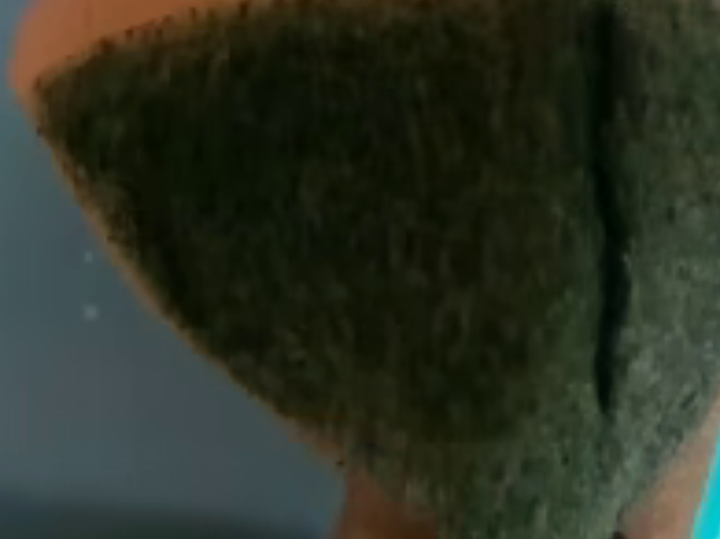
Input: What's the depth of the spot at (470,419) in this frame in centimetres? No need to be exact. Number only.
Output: 8
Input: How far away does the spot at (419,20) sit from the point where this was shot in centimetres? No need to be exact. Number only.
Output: 7
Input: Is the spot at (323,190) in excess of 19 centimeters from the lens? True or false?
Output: False
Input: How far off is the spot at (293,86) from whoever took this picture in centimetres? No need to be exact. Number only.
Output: 8
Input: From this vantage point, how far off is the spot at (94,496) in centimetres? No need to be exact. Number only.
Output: 26
